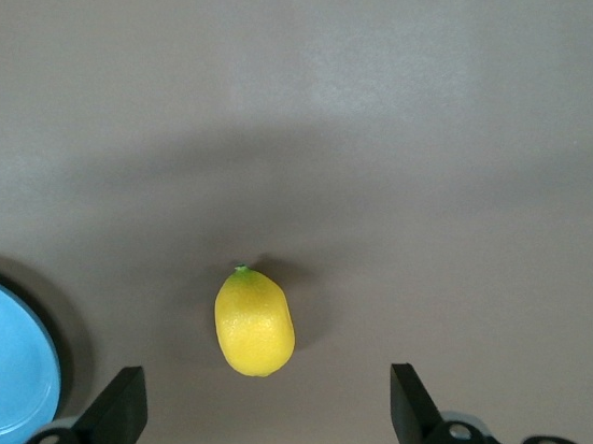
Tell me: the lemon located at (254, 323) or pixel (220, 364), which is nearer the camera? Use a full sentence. Between the lemon located at (254, 323) and pixel (220, 364), the lens is nearest to the lemon located at (254, 323).
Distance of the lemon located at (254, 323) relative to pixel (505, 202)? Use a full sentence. The estimated distance from the lemon located at (254, 323) to pixel (505, 202) is 22.9 centimetres.
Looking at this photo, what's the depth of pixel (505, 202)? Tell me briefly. Pixel (505, 202) sits 34.8 centimetres from the camera.
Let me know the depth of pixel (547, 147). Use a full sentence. Relative to the camera, pixel (547, 147) sits at a depth of 33.7 centimetres.
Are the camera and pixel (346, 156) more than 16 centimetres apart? yes
